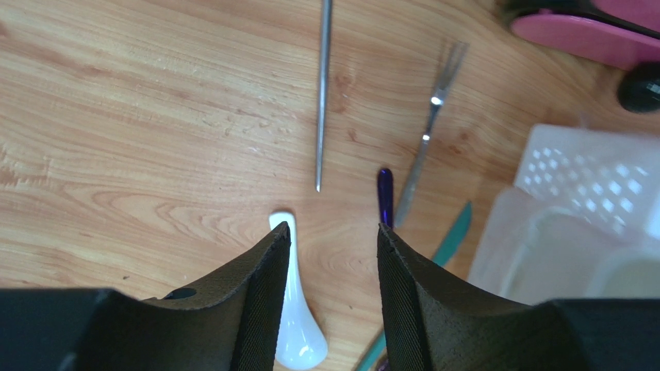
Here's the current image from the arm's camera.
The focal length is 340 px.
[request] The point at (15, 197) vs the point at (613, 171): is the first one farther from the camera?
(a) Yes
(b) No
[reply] a
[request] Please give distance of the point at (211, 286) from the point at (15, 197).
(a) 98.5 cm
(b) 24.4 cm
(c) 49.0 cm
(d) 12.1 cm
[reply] b
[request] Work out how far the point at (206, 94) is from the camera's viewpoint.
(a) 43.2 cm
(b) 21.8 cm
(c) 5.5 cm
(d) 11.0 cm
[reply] b
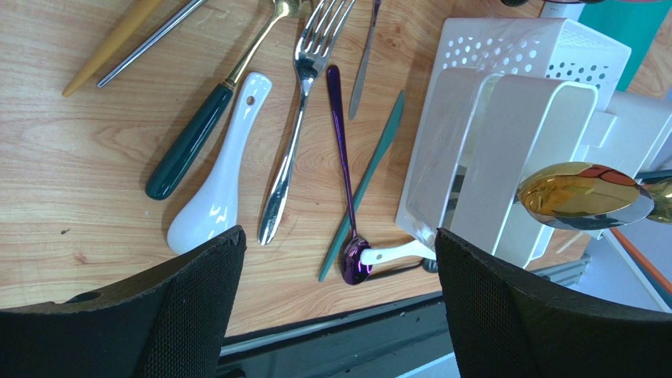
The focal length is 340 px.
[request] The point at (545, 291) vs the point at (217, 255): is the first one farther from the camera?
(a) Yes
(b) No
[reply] b
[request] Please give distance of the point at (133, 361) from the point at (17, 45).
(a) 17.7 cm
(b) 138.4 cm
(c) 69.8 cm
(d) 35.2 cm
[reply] a
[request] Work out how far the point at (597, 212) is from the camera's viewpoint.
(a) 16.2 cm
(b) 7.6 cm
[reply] a
